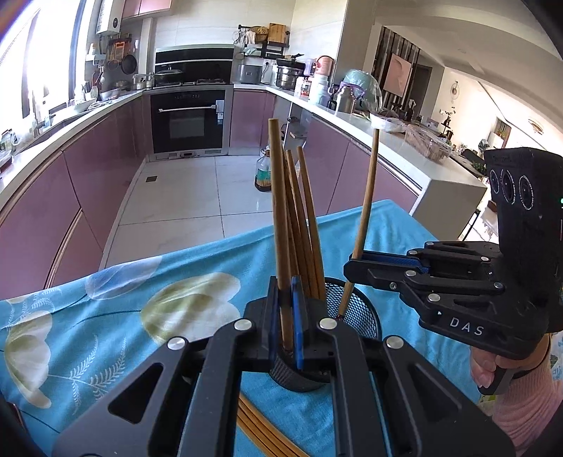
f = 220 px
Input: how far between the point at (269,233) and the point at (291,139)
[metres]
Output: 1.382
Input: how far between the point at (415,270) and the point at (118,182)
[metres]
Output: 1.713
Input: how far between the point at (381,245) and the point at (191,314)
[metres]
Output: 0.329
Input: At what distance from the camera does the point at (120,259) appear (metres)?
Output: 1.019
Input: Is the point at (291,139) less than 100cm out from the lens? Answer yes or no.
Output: no
